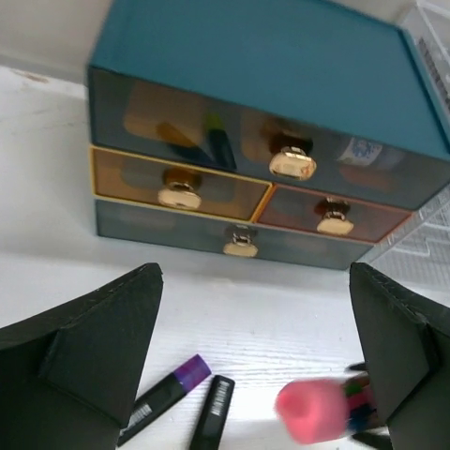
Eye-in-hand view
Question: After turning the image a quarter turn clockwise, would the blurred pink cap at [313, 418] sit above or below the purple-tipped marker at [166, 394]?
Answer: below

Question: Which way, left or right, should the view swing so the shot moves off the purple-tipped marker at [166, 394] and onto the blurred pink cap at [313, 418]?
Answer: right

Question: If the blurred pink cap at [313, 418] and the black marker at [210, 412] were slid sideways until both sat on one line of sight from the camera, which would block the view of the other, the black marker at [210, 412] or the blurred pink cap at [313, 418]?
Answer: the blurred pink cap

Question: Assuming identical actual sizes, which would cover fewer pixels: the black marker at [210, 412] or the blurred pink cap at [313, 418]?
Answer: the black marker

